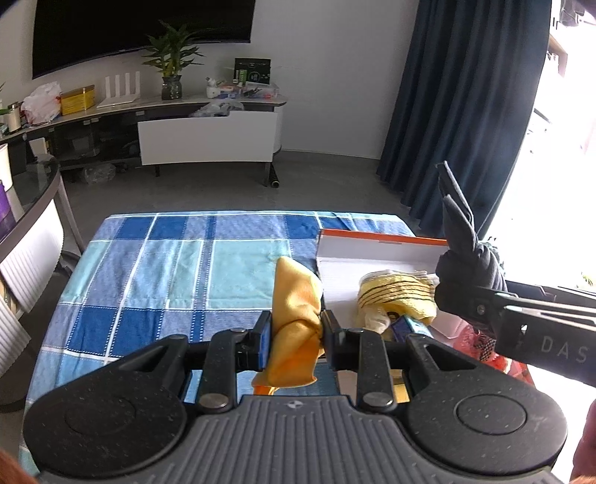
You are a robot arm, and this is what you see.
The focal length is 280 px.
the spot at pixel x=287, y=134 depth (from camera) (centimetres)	153.1
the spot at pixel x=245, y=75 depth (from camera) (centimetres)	119.8
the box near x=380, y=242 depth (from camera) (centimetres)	39.2
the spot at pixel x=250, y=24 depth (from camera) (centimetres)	102.4
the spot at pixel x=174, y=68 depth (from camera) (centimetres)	98.5
